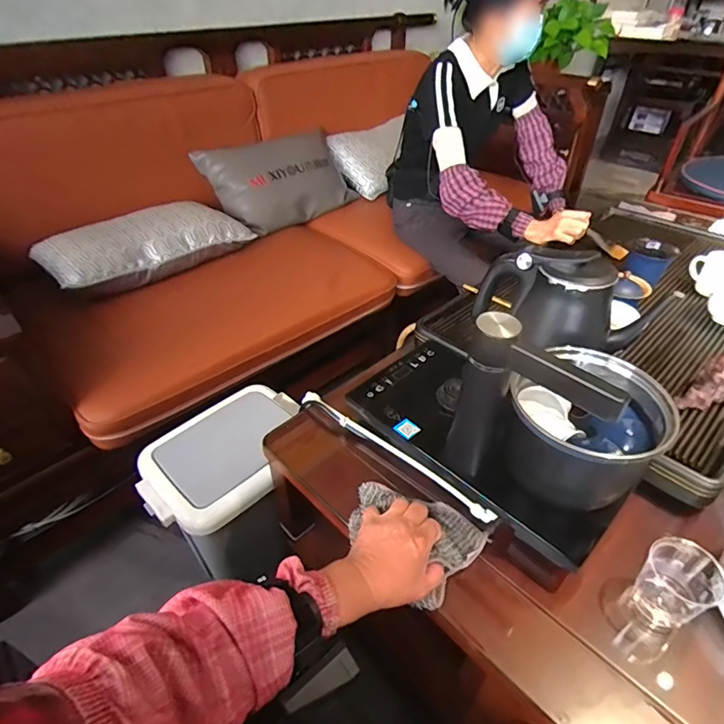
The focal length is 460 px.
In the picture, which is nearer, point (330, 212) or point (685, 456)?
point (685, 456)

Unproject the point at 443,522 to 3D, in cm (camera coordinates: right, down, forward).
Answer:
(10.1, 20.0, 57.5)

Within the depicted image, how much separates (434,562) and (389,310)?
3.125 ft

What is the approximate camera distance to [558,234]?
1055mm

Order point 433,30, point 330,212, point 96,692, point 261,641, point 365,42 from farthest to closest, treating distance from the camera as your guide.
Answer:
point 433,30, point 365,42, point 330,212, point 261,641, point 96,692

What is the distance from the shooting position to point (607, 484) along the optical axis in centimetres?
51.8

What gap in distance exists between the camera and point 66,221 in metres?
1.435

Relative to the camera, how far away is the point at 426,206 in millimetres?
1338

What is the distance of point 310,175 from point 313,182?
0.082 ft

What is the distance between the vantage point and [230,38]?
58.84 inches

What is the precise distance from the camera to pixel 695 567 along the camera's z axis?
469 millimetres

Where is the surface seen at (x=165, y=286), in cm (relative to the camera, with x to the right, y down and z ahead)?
(-48.7, -18.7, 114.4)

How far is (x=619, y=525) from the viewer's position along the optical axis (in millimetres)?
586

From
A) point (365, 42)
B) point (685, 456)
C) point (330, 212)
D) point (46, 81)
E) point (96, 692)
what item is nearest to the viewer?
point (96, 692)

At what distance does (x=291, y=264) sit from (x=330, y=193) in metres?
0.378

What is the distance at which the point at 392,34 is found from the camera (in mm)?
1926

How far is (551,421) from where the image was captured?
531 millimetres

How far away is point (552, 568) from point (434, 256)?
966mm

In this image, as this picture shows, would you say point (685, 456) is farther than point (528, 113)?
No

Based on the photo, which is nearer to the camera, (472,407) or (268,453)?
(472,407)

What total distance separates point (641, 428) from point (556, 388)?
0.563 ft

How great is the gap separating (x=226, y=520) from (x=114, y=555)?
0.488 metres

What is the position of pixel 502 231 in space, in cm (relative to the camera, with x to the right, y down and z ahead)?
(34.8, -32.4, 114.2)
